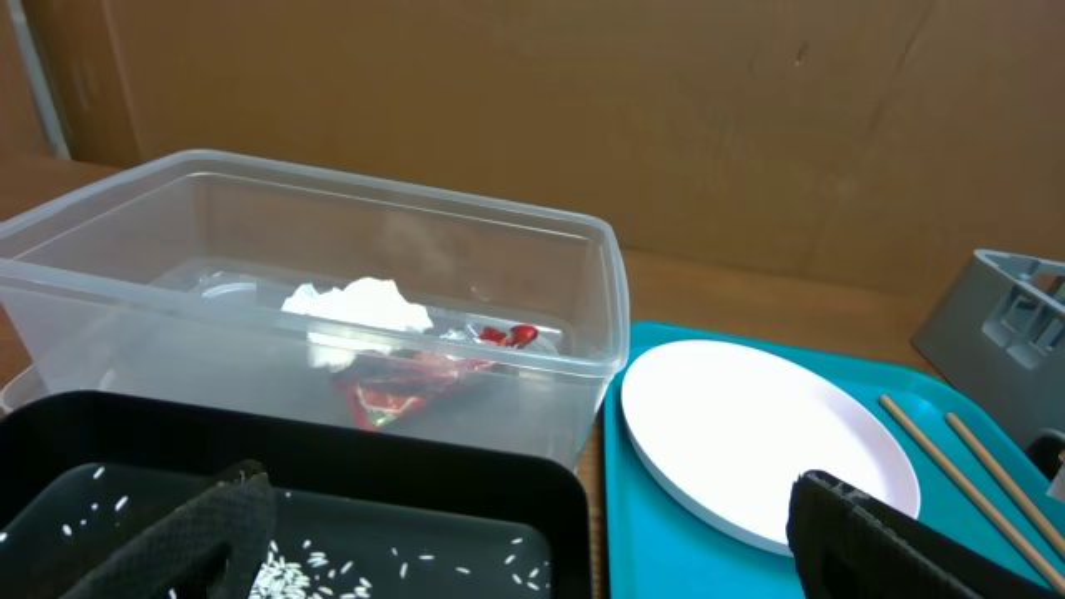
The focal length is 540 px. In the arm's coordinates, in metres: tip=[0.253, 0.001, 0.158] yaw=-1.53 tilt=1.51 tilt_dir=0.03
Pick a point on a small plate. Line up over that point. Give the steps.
Small plate: pixel (741, 421)
Going straight down, the gripper lands: below the image
Gap right in the image ≈ 0.172 m
Gap up in the image ≈ 0.219 m
Image right, in the arm's axes = (cos(yaw), sin(yaw)) = (cos(-1.53), sin(-1.53)) = (0.041, -0.999)
Image up, in the arm's axes = (-sin(yaw), cos(yaw)) = (0.999, 0.041)
Move = gap right × image right + gap up × image up = 0.172 × (0.041, -0.999) + 0.219 × (0.999, 0.041) = (0.226, -0.163) m
Target = tip + move = (0.253, 0.001) + (0.226, -0.163) = (0.479, -0.162) m
Distance to move = √(0.226² + (-0.163)²) = 0.279 m
Already lined up (within 0.02 m)? 0.279 ≥ 0.02, so no
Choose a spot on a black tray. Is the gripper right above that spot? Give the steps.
Black tray: pixel (423, 498)
Going straight down, the gripper lands: below the image
Gap right in the image ≈ -0.031 m
Gap up in the image ≈ 0.123 m
Image right, in the arm's axes = (cos(yaw), sin(yaw)) = (cos(-1.53), sin(-1.53)) = (0.041, -0.999)
Image up, in the arm's axes = (-sin(yaw), cos(yaw)) = (0.999, 0.041)
Move = gap right × image right + gap up × image up = -0.031 × (0.041, -0.999) + 0.123 × (0.999, 0.041) = (0.122, 0.036) m
Target = tip + move = (0.253, 0.001) + (0.122, 0.036) = (0.375, 0.037) m
Distance to move = √(0.122² + 0.036²) = 0.127 m
Lined up (within 0.02 m)? 0.127 ≥ 0.02, so no
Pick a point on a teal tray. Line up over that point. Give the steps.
Teal tray: pixel (678, 559)
Going straight down, the gripper lands: below the image
Gap right in the image ≈ 0.104 m
Gap up in the image ≈ 0.110 m
Image right, in the arm's axes = (cos(yaw), sin(yaw)) = (cos(-1.53), sin(-1.53)) = (0.041, -0.999)
Image up, in the arm's axes = (-sin(yaw), cos(yaw)) = (0.999, 0.041)
Move = gap right × image right + gap up × image up = 0.104 × (0.041, -0.999) + 0.110 × (0.999, 0.041) = (0.114, -0.099) m
Target = tip + move = (0.253, 0.001) + (0.114, -0.099) = (0.367, -0.098) m
Distance to move = √(0.114² + (-0.099)²) = 0.151 m
Already lined up (within 0.02 m)? 0.151 ≥ 0.02, so no
